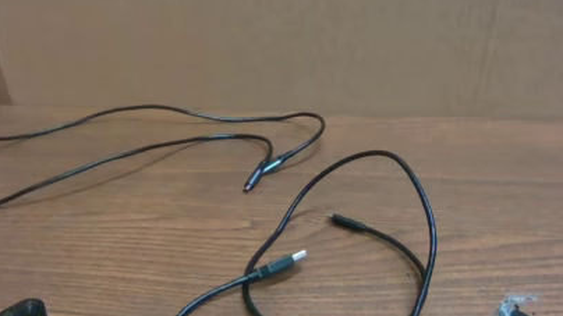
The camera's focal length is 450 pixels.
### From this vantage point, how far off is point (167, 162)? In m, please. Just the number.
0.51

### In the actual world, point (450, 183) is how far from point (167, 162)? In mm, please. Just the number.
305

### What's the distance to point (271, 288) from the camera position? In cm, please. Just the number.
33

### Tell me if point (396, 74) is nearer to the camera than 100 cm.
Yep.

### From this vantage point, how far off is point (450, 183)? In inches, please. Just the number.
18

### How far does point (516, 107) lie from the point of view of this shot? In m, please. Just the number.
0.59

